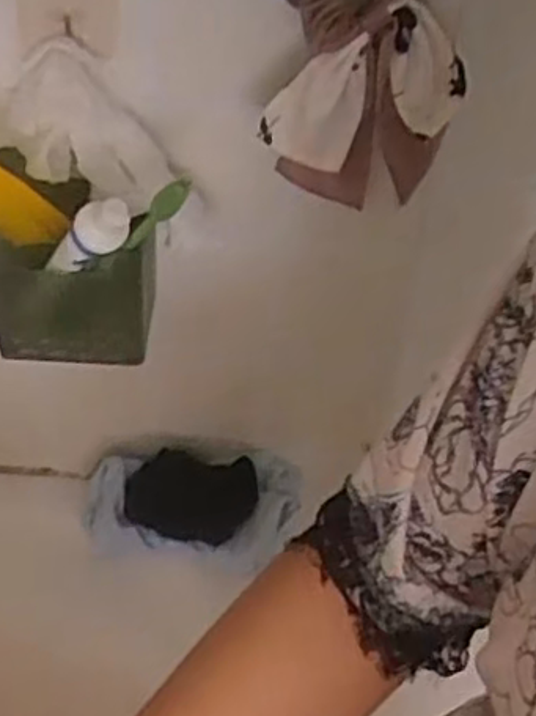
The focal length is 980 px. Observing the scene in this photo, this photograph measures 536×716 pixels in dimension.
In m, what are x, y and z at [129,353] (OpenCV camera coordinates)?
(-0.092, -0.003, 0.648)

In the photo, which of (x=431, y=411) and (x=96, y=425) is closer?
(x=431, y=411)

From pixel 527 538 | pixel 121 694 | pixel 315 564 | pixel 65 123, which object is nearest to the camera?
pixel 527 538

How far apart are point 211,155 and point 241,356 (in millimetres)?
174

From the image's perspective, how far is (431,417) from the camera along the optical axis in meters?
0.388

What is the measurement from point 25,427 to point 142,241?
295 mm

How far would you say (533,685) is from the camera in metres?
0.315

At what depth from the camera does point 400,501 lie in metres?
0.394

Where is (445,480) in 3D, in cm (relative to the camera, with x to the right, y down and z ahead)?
(6.7, 4.7, 37.9)

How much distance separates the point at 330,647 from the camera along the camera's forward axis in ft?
1.438

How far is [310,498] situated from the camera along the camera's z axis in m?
0.792

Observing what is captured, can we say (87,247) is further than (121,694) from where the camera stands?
No

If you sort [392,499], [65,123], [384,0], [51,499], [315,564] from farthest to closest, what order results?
[51,499] → [65,123] → [384,0] → [315,564] → [392,499]

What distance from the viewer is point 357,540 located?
419 mm

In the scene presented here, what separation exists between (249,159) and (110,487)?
29.4 cm

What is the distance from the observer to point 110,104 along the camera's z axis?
60.0cm

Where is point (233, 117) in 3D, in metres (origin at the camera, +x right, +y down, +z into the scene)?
(-0.023, -0.157, 0.639)

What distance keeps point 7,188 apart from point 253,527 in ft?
1.112

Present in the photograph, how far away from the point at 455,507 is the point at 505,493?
2.7 cm

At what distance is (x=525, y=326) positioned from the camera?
1.102ft

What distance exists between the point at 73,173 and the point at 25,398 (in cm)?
23.6

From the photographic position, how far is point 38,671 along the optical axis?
75.3 centimetres

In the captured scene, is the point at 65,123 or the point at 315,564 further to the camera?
the point at 65,123
